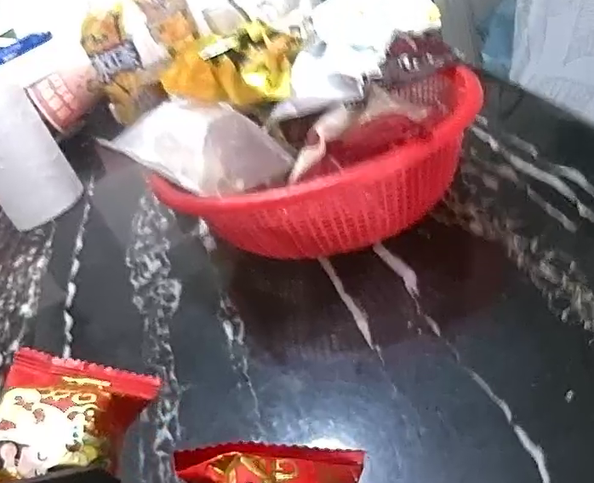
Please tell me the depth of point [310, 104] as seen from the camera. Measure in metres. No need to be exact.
0.23 m.
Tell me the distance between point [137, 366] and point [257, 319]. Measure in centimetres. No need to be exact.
That's roughly 6 cm.
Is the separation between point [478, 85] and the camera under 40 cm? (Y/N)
Y.
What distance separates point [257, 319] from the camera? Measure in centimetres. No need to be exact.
About 24 cm.
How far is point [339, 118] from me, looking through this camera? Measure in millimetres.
Approximately 234 mm.
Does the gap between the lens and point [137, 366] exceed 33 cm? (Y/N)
N.
